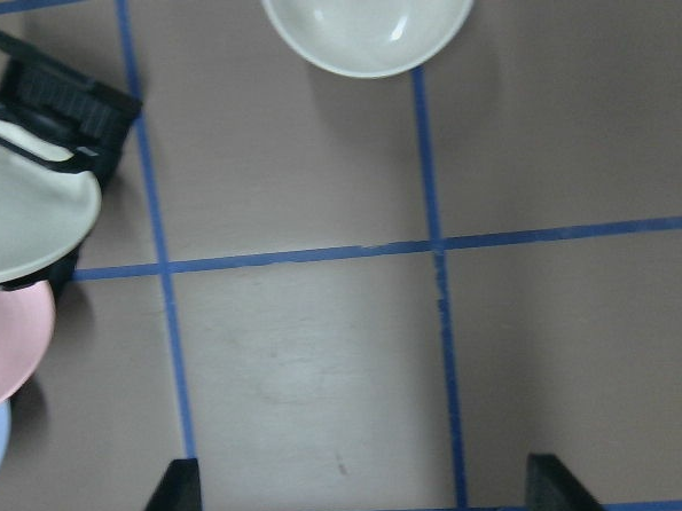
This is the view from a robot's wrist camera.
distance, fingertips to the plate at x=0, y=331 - 15.4 inches
